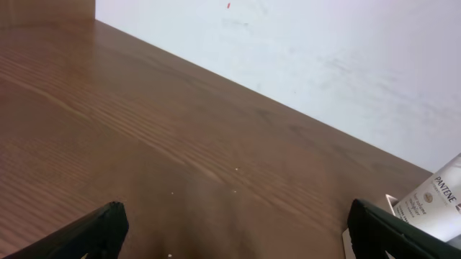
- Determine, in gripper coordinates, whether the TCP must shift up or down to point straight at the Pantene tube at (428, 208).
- Down
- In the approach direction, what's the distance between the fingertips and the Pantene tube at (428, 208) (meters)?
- About 0.099 m
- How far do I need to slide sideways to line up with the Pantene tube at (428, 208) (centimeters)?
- Right 19.2 cm
